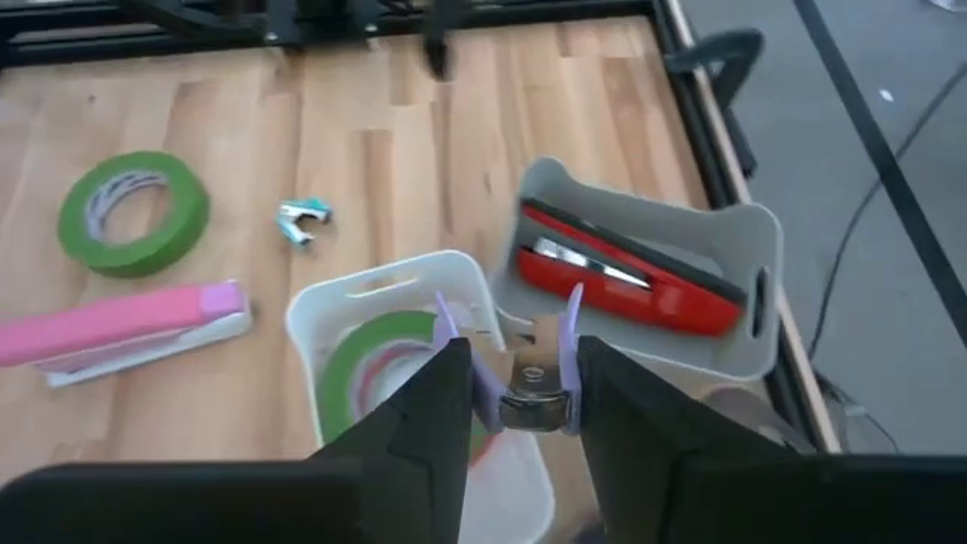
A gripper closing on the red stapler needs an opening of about 6 cm.
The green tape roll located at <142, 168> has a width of 12 cm.
